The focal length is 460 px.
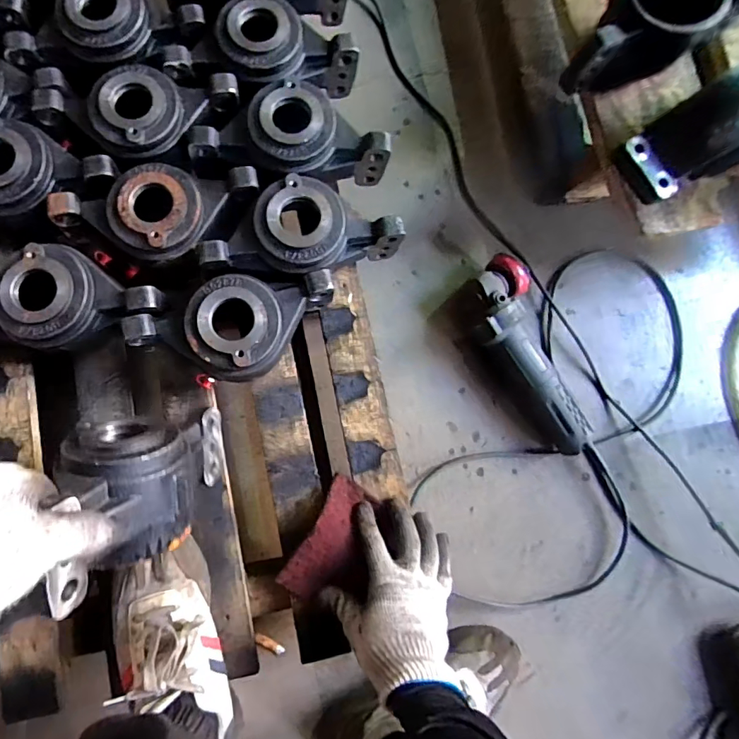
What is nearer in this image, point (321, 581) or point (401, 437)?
point (321, 581)

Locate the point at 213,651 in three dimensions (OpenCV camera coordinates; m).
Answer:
(-0.158, 0.276, 0.452)

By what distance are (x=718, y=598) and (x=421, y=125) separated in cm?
75.1

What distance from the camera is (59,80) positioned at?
1.509 ft

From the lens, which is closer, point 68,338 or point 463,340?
point 68,338

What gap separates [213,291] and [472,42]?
61.7 centimetres

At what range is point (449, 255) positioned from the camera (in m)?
0.70

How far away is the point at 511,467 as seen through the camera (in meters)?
0.69

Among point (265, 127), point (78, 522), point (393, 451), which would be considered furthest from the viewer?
point (393, 451)

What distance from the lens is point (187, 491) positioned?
392mm

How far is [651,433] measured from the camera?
70.3 centimetres

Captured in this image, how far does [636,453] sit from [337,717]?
1.709ft

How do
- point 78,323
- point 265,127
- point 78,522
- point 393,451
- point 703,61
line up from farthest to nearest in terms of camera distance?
point 703,61, point 393,451, point 265,127, point 78,323, point 78,522

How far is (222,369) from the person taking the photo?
0.46 metres

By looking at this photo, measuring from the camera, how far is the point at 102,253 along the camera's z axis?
19.19 inches

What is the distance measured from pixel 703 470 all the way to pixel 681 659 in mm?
236

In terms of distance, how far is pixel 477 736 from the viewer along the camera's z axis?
391mm

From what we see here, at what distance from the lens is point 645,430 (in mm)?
703

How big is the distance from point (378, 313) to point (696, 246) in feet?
1.49

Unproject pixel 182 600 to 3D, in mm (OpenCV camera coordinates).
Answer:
(-190, 229, 450)

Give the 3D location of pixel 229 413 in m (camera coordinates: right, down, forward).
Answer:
(-0.201, 0.060, 0.630)

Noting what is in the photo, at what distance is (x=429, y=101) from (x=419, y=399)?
17.81 inches
